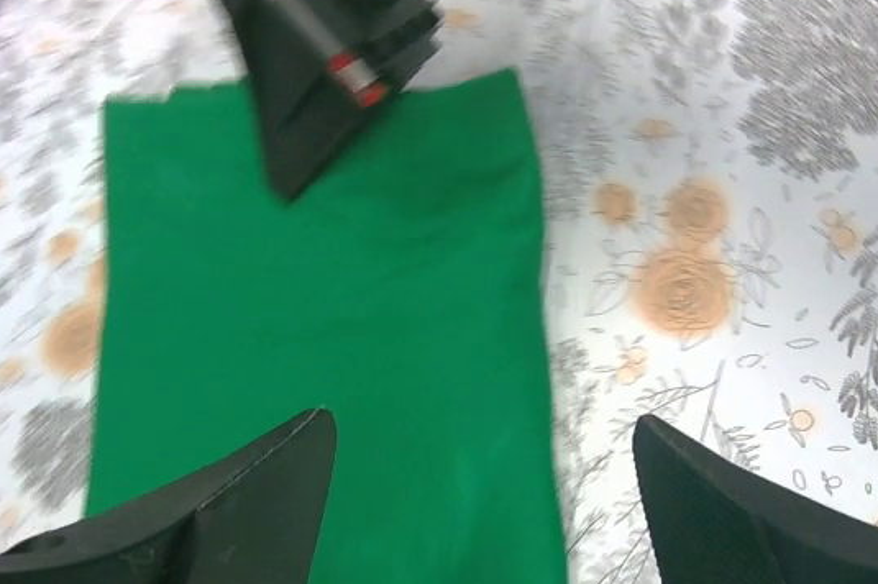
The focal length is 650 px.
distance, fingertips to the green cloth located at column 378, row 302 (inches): 6.4
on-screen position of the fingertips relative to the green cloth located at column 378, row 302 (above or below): below
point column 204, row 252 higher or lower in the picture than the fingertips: higher
